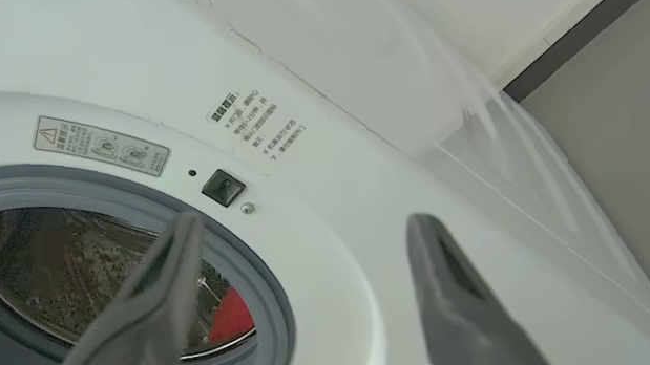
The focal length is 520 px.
From the lens, the spot at (375, 286) is about 0.369 m away.
From the viewpoint of this photo, the spot at (58, 343) is 0.571 m away.
The z-distance from the camera to the spot at (604, 44) is 0.862 m.
The spot at (472, 41) lies at roughly 0.903 m from the camera.
The depth of the spot at (253, 301) is 0.404 m.
